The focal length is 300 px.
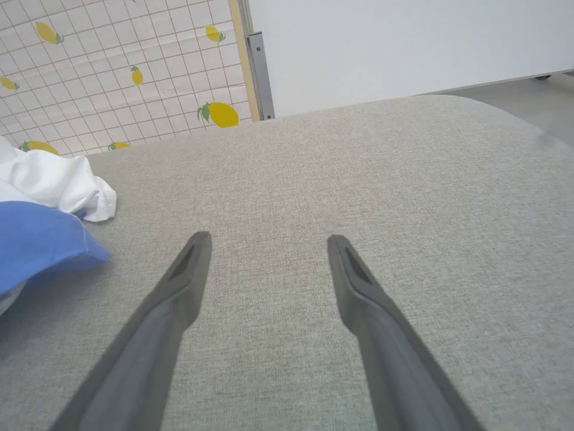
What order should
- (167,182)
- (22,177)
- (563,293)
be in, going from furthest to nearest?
(167,182)
(22,177)
(563,293)

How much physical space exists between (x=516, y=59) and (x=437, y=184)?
1.215m

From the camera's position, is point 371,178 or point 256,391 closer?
point 256,391

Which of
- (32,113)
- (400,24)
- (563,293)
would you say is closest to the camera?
(563,293)

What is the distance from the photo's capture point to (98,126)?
842 millimetres

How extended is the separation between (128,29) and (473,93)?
1.189 metres

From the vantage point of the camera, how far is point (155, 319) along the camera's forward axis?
69 mm

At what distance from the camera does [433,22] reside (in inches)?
38.37

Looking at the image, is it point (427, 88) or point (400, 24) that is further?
point (427, 88)

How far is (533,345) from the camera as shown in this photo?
152 millimetres

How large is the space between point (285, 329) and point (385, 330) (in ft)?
0.321

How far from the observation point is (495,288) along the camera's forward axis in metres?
0.176

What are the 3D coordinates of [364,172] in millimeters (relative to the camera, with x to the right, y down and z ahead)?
(68, -38, 268)

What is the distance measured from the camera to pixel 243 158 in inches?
12.17

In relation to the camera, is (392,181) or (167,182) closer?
(392,181)

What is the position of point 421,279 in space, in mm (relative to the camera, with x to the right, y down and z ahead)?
(79, 38, 182)

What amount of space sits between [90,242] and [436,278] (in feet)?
0.721

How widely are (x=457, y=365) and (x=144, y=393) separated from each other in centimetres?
14.6

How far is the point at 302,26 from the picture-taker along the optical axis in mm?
923

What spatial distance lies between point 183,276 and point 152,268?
0.437ft

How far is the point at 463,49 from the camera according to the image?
104.3 cm

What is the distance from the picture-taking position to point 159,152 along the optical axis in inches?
13.98

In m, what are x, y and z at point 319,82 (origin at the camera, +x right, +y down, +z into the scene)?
(0.114, -0.464, 1.040)
